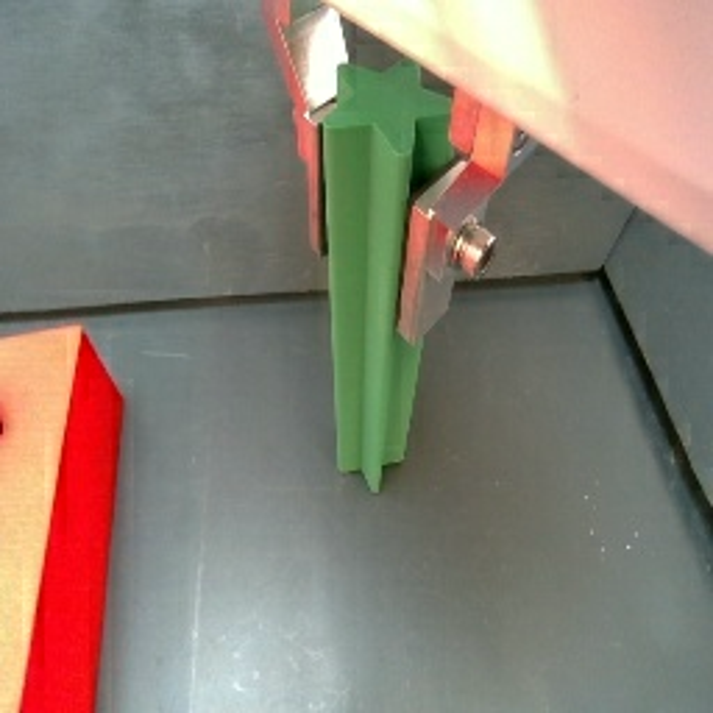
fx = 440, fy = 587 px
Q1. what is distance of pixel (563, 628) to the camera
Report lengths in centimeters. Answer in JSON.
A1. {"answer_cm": 19.4}

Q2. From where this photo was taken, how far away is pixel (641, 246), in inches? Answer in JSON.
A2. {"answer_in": 10.6}

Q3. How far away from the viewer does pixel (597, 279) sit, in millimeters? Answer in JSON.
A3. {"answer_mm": 291}

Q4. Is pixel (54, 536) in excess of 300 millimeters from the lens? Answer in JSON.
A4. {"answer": false}

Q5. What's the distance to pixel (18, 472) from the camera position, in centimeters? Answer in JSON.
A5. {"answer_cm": 17.4}

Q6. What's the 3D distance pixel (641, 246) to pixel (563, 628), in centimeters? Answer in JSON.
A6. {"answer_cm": 18.3}

